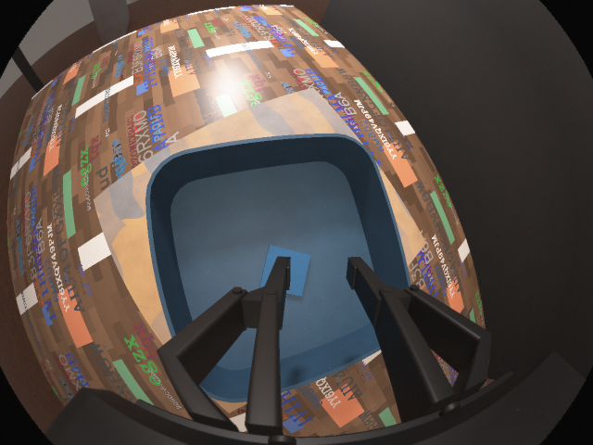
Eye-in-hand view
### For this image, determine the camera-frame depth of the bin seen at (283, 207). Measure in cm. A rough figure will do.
24 centimetres

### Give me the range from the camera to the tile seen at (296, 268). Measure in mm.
225 millimetres

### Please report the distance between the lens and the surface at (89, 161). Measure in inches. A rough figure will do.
7 inches

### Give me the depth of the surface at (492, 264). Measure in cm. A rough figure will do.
38 centimetres

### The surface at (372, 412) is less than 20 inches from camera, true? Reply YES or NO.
YES

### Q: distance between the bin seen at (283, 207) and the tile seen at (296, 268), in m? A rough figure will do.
0.07 metres

